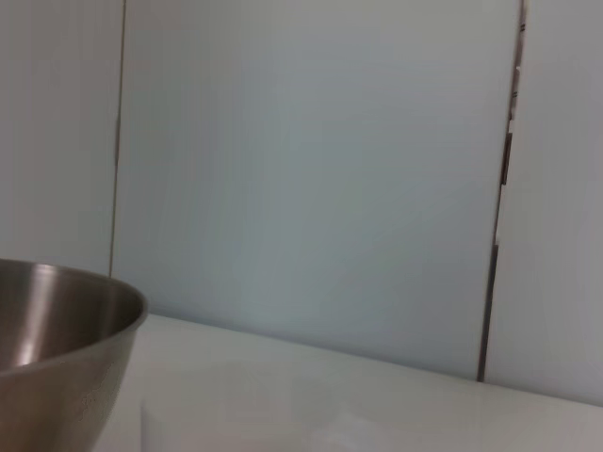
Q: Can you tell me which is farther away, the spot at <84, 43> or the spot at <85, 378>?
A: The spot at <84, 43>.
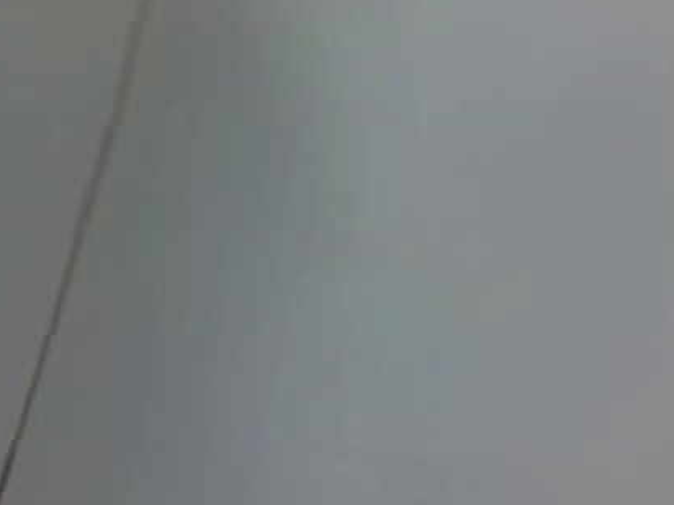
Q: Can you tell me which is farther away, the spot at <467, 486> or the spot at <26, 322>?
A: The spot at <26, 322>.
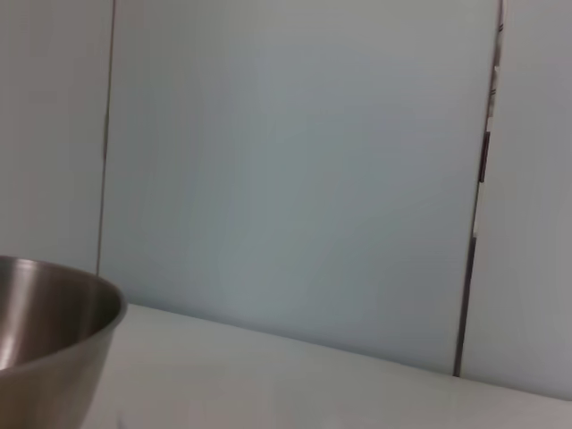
Q: Can you tell me which is farther away, the spot at <264, 228> or the spot at <24, 310>?
A: The spot at <264, 228>.
